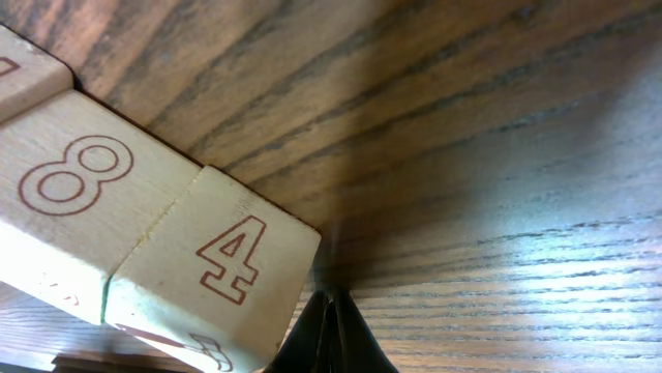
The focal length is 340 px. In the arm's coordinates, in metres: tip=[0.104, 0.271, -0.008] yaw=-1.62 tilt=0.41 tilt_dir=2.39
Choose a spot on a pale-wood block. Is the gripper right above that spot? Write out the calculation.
Pale-wood block: at (35, 77)
Going straight down, the gripper lands at: (330, 297)
Error right in the picture: about -0.055 m
Error up in the picture: about 0.062 m
Picture right, in the arm's axes = (cos(yaw), sin(yaw)) = (cos(-1.62), sin(-1.62)) = (-0.049, -0.999)
Picture up, in the arm's axes = (-sin(yaw), cos(yaw)) = (0.999, -0.049)
Move = error right * picture right + error up * picture up = -0.055 * (-0.049, -0.999) + 0.062 * (0.999, -0.049) = (0.065, 0.052) m
New position = tip + move = (0.104, 0.271) + (0.065, 0.052) = (0.169, 0.323) m
Length of the move = sqrt(0.065^2 + 0.052^2) = 0.083 m
Lined up (within 0.02 m)? 0.083 >= 0.02, so no
